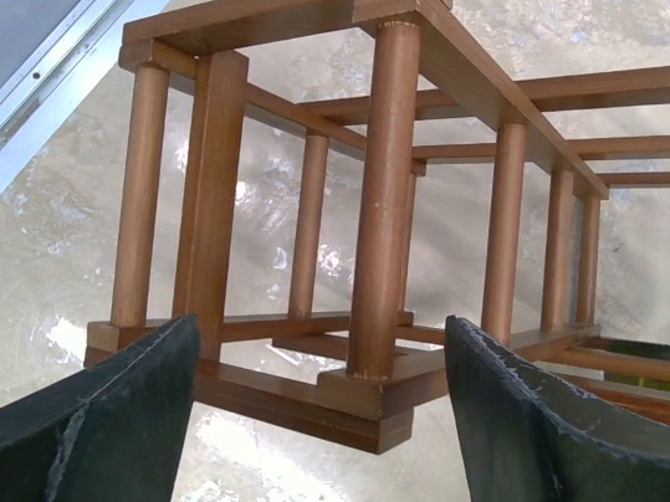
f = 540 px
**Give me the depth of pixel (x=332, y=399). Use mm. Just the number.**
136

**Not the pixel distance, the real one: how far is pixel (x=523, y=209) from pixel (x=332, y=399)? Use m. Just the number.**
0.315

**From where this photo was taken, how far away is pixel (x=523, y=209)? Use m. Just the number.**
0.406

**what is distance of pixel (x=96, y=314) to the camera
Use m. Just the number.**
0.348

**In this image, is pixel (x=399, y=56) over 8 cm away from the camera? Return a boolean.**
True

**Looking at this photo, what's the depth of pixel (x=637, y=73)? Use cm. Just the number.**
19.5

